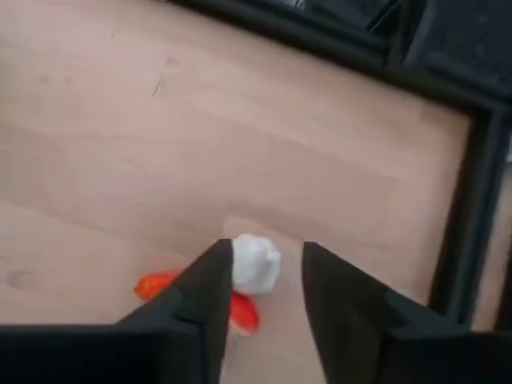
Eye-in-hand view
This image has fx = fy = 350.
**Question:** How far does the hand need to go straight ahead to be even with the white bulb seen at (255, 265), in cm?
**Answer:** About 8.0 cm.

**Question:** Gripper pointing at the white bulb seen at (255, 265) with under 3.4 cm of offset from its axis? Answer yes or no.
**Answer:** No.

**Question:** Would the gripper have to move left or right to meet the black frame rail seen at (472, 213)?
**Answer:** Right.

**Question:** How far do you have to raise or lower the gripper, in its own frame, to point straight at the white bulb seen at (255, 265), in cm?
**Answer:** Down: 5.4 cm.

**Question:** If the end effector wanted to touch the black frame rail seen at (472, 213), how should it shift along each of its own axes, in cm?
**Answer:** Right: 15.0 cm, down: 3.9 cm, forward: 12.2 cm.

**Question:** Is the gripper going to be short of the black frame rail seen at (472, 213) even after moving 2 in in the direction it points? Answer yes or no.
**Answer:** Yes.

